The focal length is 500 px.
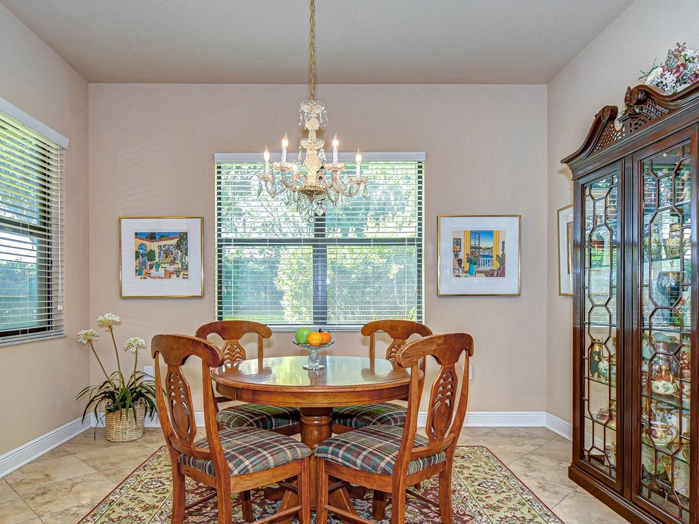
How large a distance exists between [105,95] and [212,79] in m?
0.96

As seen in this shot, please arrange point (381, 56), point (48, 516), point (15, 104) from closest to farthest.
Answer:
point (48, 516) < point (15, 104) < point (381, 56)

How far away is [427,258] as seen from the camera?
14.4 ft

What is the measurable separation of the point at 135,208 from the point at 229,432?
8.71ft

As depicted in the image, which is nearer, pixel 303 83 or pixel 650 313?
pixel 650 313

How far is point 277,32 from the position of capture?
11.4 feet

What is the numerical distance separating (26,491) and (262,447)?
174cm

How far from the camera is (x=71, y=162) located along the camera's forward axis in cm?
398

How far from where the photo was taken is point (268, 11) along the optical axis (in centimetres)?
323

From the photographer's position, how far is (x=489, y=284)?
4393mm

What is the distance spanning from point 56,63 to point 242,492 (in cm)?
343

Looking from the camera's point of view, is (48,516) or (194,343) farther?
(48,516)

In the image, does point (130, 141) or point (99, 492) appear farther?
point (130, 141)

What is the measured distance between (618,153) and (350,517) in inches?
90.0

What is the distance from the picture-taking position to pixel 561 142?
4.23 m

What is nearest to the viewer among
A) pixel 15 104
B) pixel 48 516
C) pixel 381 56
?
pixel 48 516

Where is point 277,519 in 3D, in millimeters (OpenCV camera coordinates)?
(-329, 1166, 2214)

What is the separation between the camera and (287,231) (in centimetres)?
434

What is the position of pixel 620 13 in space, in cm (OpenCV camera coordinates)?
(176, -162, 340)

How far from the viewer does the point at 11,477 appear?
9.79 ft

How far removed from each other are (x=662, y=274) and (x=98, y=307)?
409cm

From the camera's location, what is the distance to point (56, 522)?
2418 millimetres

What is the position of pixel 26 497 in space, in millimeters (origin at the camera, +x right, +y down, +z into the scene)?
(-1834, 1336, 2708)
